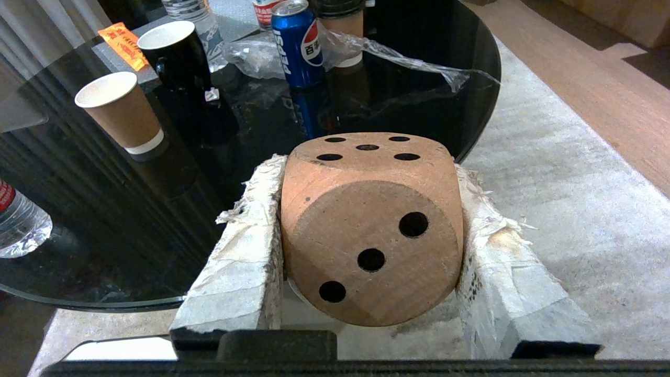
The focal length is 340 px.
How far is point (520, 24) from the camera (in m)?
1.401
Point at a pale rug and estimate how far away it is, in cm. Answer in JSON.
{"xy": [555, 209], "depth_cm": 82.6}
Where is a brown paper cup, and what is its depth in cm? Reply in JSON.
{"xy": [119, 112], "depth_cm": 44.0}
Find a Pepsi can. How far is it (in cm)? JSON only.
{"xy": [299, 46], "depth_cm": 49.5}
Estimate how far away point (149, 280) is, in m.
0.352
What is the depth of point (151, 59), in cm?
50.8
